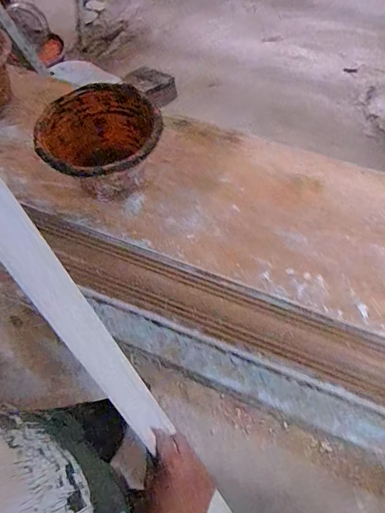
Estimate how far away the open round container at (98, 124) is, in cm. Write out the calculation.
Opposite edges: (33, 130), (163, 130)
True span ≈ 28.8 cm
Apparent span = 163 − 33 = 130 px
Focal length ≈ 400 px
Depth = focal length × true span ÷ apparent span = 400 × 28.8 ÷ 130 = 88.6 cm
